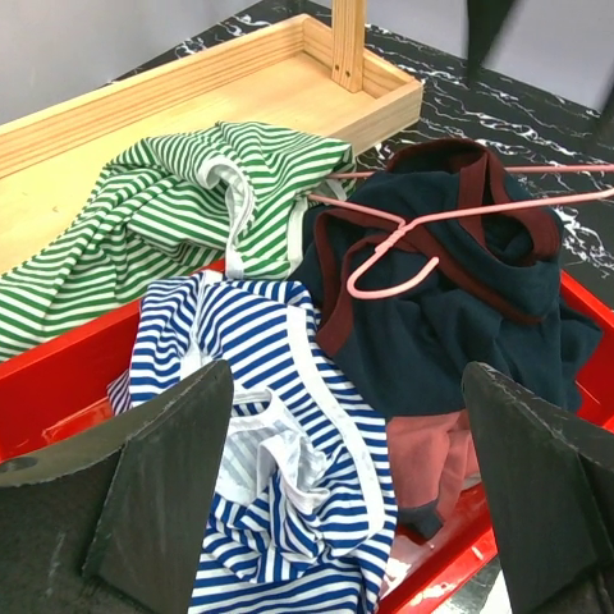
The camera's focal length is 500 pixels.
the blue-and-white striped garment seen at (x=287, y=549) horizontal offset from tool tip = 40 mm left
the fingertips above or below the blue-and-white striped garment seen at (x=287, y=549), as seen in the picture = above
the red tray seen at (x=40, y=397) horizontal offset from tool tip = 236 mm left
